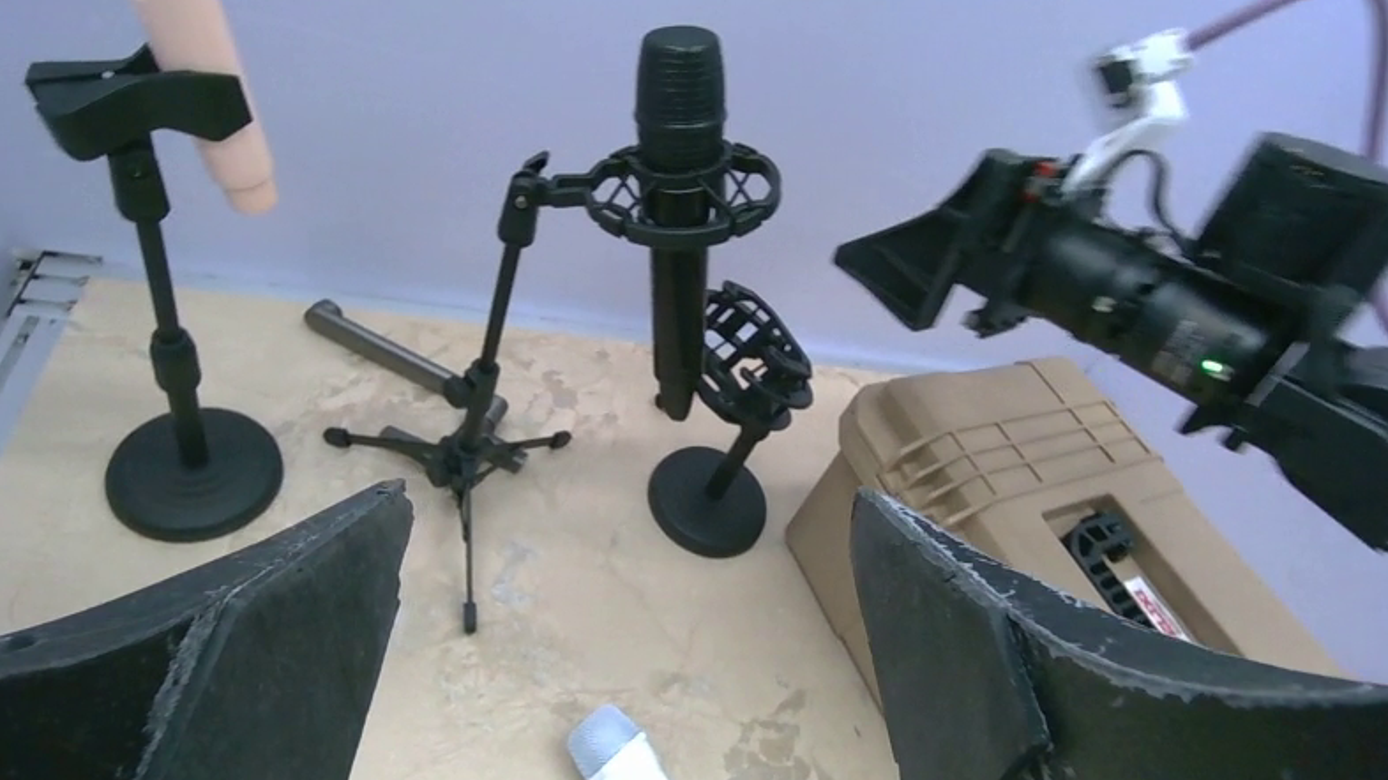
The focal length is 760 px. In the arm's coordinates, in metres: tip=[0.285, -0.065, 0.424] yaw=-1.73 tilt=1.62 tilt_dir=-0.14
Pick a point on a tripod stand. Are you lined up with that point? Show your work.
Tripod stand: pixel (465, 456)
Spot straight below the gripper: below the picture
Error right in the picture: about -0.040 m
Error up in the picture: about 0.263 m
Picture right, in the arm's axes = (cos(yaw), sin(yaw)) = (cos(-1.73), sin(-1.73)) = (-0.159, -0.987)
Picture up, in the arm's axes = (-sin(yaw), cos(yaw)) = (0.987, -0.159)
Move = error right * picture right + error up * picture up = -0.040 * (-0.159, -0.987) + 0.263 * (0.987, -0.159) = (0.266, -0.002) m
Goal = tip + move = (0.285, -0.065) + (0.266, -0.002) = (0.551, -0.067) m
Distance to move = sqrt(0.266^2 + (-0.002)^2) = 0.266 m
Lined up (within 0.02 m)? 0.266 >= 0.02, so no
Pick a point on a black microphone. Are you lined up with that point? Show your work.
Black microphone: pixel (678, 85)
Spot straight below the gripper: below the picture
Error right in the picture: about 0.019 m
Error up in the picture: about 0.251 m
Picture right, in the arm's axes = (cos(yaw), sin(yaw)) = (cos(-1.73), sin(-1.73)) = (-0.159, -0.987)
Picture up, in the arm's axes = (-sin(yaw), cos(yaw)) = (0.987, -0.159)
Move = error right * picture right + error up * picture up = 0.019 * (-0.159, -0.987) + 0.251 * (0.987, -0.159) = (0.245, -0.059) m
Goal = tip + move = (0.285, -0.065) + (0.245, -0.059) = (0.530, -0.124) m
Distance to move = sqrt(0.245^2 + (-0.059)^2) = 0.252 m
Lined up (within 0.02 m)? 0.252 >= 0.02, so no
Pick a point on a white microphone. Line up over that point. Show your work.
White microphone: pixel (205, 36)
Spot straight below the gripper: below the picture
Error right in the picture: about -0.185 m
Error up in the picture: about 0.251 m
Picture right, in the arm's axes = (cos(yaw), sin(yaw)) = (cos(-1.73), sin(-1.73)) = (-0.159, -0.987)
Picture up, in the arm's axes = (-sin(yaw), cos(yaw)) = (0.987, -0.159)
Move = error right * picture right + error up * picture up = -0.185 * (-0.159, -0.987) + 0.251 * (0.987, -0.159) = (0.277, 0.143) m
Goal = tip + move = (0.285, -0.065) + (0.277, 0.143) = (0.562, 0.078) m
Distance to move = sqrt(0.277^2 + 0.143^2) = 0.312 m
Lined up already (within 0.02 m)? 0.312 >= 0.02, so no
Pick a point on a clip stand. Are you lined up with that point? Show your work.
Clip stand: pixel (756, 380)
Spot straight below the gripper: below the picture
Error right in the picture: about 0.132 m
Error up in the picture: about 0.264 m
Picture right, in the arm's axes = (cos(yaw), sin(yaw)) = (cos(-1.73), sin(-1.73)) = (-0.159, -0.987)
Picture up, in the arm's axes = (-sin(yaw), cos(yaw)) = (0.987, -0.159)
Move = error right * picture right + error up * picture up = 0.132 * (-0.159, -0.987) + 0.264 * (0.987, -0.159) = (0.240, -0.172) m
Goal = tip + move = (0.285, -0.065) + (0.240, -0.172) = (0.525, -0.237) m
Distance to move = sqrt(0.240^2 + (-0.172)^2) = 0.295 m
Lined up (within 0.02 m)? 0.295 >= 0.02, so no
